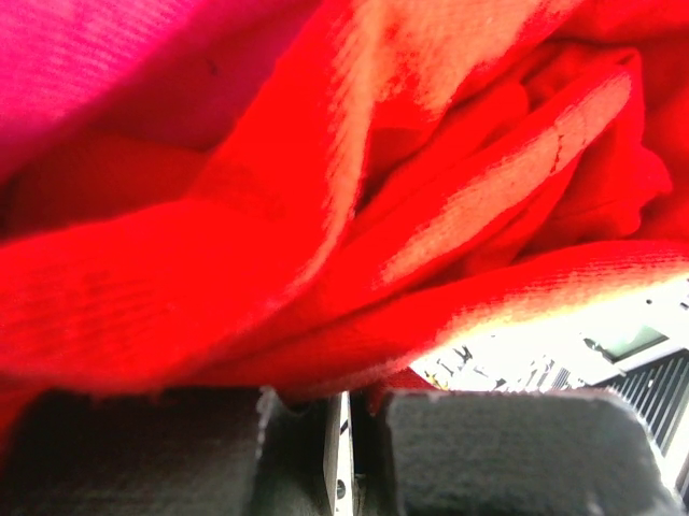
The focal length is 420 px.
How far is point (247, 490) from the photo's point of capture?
0.031 metres

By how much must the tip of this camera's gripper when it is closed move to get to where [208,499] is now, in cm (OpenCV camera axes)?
(-0.7, -0.1, -12.0)

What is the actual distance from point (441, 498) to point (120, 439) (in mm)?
24

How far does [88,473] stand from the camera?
31 millimetres

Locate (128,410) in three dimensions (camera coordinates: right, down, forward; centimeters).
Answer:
(-1.7, 1.1, 3.4)

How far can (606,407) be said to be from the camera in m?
0.033

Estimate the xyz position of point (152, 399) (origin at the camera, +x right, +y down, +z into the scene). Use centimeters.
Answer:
(-1.5, 1.0, 3.5)

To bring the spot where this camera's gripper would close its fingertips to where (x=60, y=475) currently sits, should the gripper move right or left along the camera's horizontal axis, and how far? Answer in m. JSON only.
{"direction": "left", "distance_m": 0.018}

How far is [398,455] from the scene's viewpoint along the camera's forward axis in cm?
3.2

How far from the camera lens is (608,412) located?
0.033 m

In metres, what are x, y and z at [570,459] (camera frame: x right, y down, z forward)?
(0.017, 0.014, 0.030)

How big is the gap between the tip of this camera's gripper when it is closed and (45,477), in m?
0.120

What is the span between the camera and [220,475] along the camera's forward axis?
0.031 m

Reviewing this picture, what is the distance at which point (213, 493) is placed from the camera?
3.0 centimetres

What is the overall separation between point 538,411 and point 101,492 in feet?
0.108

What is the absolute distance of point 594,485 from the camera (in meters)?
0.029

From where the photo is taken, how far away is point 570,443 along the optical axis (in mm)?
31

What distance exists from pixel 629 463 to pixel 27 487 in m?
0.044
